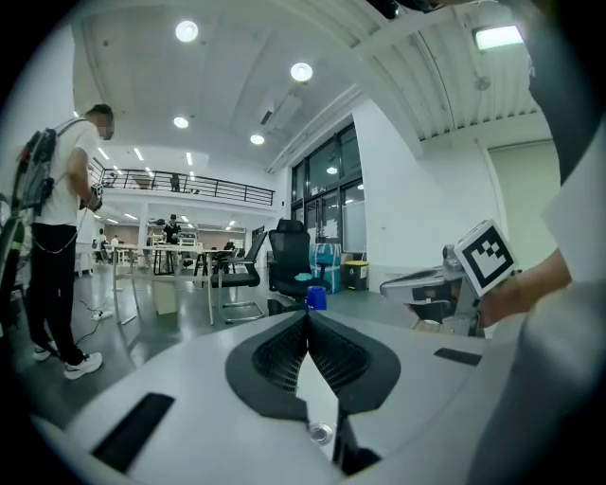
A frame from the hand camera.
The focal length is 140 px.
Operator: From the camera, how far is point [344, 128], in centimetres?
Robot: That's 360.3 centimetres.
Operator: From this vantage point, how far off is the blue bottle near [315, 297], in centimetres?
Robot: The blue bottle near [315, 297] sits about 35.3 centimetres away.
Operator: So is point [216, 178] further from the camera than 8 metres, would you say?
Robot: No.
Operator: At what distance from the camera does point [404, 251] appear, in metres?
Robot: Roughly 2.135 metres.
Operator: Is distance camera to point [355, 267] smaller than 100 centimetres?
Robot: No.
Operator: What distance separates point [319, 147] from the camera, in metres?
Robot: That's 4.428 metres.
